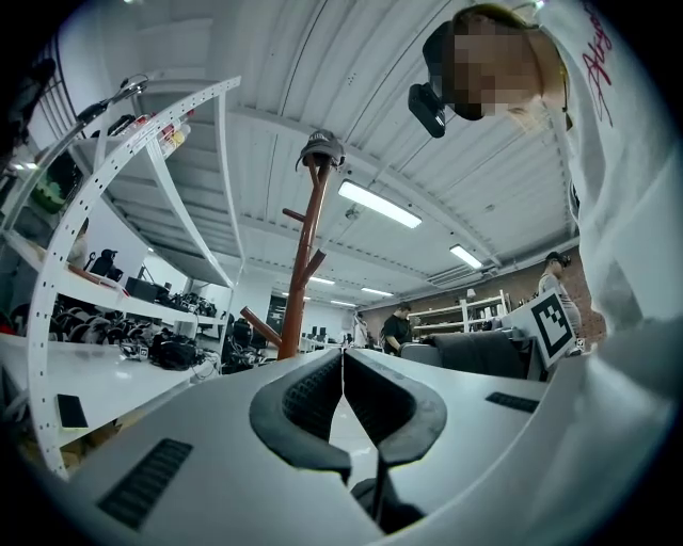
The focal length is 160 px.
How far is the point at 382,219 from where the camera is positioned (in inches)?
100.89

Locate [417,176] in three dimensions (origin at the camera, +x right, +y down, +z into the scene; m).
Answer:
(0.985, -1.203, 1.762)

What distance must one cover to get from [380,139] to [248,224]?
2618 mm

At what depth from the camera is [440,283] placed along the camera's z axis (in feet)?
14.028

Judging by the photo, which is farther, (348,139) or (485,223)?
(485,223)

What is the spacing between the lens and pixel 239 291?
501.0 cm

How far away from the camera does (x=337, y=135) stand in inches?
55.91

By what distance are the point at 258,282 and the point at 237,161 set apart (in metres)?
4.297

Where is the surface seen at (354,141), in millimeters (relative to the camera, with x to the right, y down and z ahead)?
(158, -1406, 1465)

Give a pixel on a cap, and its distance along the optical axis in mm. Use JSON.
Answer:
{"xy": [320, 145], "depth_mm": 378}

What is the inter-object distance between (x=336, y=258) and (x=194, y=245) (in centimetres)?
311.0

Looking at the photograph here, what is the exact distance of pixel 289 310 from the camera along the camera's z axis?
0.947ft

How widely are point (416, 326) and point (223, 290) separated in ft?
21.592

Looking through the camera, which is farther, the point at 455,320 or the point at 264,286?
the point at 264,286

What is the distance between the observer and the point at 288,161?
1.730 metres

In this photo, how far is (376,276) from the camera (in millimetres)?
4506

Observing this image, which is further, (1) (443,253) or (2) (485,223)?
(1) (443,253)

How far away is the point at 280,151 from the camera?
1.607 m
